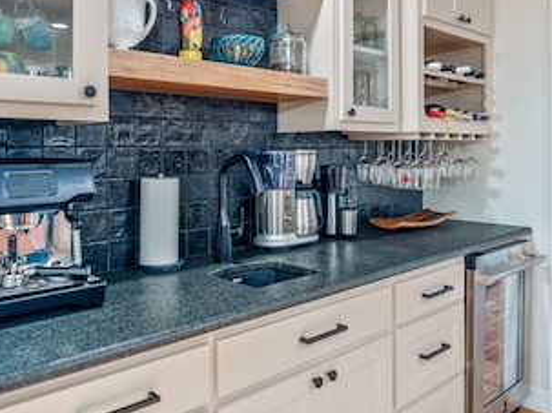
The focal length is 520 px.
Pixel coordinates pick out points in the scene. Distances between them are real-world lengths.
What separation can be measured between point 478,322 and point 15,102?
1.85m

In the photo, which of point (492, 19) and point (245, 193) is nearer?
point (245, 193)

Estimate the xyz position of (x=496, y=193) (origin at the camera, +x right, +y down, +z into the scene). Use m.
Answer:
(1.14, -0.07, 2.67)

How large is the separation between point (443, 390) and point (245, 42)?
59.2 inches

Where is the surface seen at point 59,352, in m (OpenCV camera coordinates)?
(-0.42, 0.28, 1.06)

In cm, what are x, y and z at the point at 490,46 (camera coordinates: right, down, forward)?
(111, -83, 260)

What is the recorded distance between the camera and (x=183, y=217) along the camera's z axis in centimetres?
193

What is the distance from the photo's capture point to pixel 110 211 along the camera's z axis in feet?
5.69

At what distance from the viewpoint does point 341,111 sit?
2.01 metres

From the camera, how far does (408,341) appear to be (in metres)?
1.86

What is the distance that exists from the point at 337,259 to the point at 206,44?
0.94m

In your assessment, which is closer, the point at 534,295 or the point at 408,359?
the point at 408,359

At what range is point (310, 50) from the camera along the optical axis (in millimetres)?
2055

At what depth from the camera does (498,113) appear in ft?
8.60

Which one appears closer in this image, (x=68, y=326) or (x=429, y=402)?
(x=68, y=326)

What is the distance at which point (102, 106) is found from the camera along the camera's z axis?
138 centimetres

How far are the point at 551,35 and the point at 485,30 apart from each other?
11.9 inches

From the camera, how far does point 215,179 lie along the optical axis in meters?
2.01

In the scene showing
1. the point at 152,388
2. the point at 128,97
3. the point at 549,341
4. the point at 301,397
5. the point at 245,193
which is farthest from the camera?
the point at 549,341

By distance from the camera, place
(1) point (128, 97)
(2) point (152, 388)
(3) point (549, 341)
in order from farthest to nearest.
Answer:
1. (3) point (549, 341)
2. (1) point (128, 97)
3. (2) point (152, 388)

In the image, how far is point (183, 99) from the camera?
190 cm

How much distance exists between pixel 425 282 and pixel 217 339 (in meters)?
0.92

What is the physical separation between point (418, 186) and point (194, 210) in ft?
3.49
